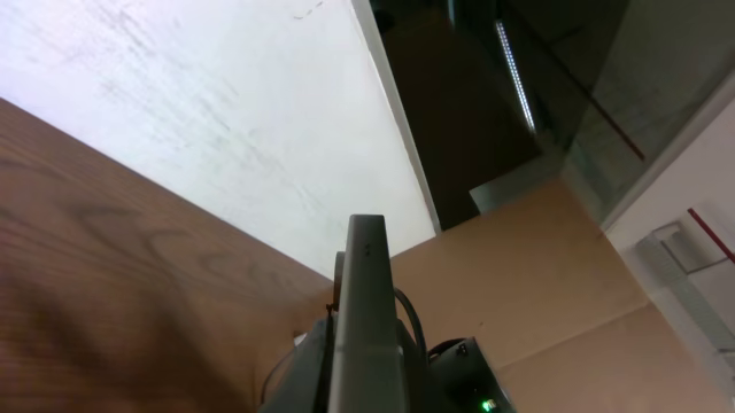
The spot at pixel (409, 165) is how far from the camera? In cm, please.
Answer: around 76.0 cm
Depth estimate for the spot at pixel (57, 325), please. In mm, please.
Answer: around 319 mm
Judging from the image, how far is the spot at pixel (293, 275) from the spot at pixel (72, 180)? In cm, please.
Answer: around 54.8 cm
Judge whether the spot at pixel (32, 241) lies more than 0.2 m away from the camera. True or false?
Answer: true
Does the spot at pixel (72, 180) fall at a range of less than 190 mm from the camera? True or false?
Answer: false
